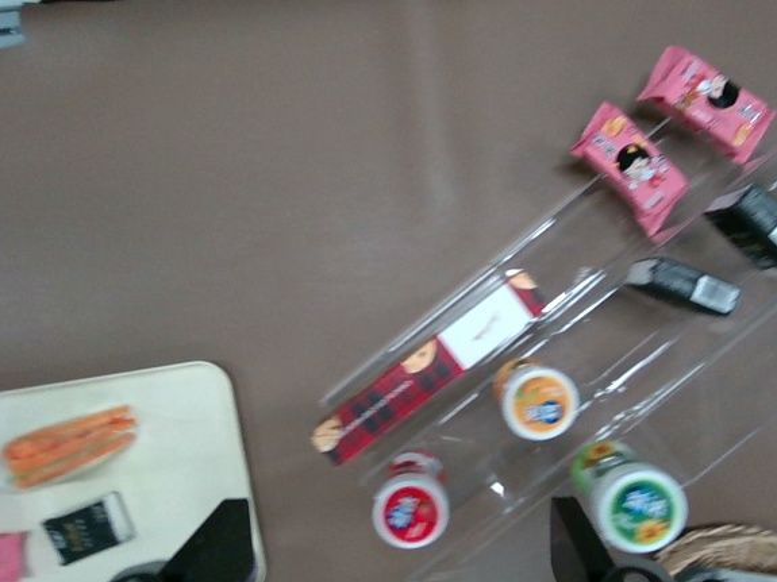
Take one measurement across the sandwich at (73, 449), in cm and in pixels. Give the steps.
Real size ≈ 5.0 cm
Edges: (64, 421), (80, 469)
Size in pixels = √((80 − 64)² + (469 − 421)²) = 51 px
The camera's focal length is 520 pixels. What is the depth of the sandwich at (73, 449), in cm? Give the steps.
Depth = focal length × real size ÷ size in pixels = 520 × 5.0 ÷ 51 = 51.0 cm
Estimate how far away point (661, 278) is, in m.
0.415
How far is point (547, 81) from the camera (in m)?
0.550
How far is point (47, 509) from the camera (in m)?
0.574
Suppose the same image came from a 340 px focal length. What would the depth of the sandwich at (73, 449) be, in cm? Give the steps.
Depth = focal length × real size ÷ size in pixels = 340 × 5.0 ÷ 51 = 33.3 cm
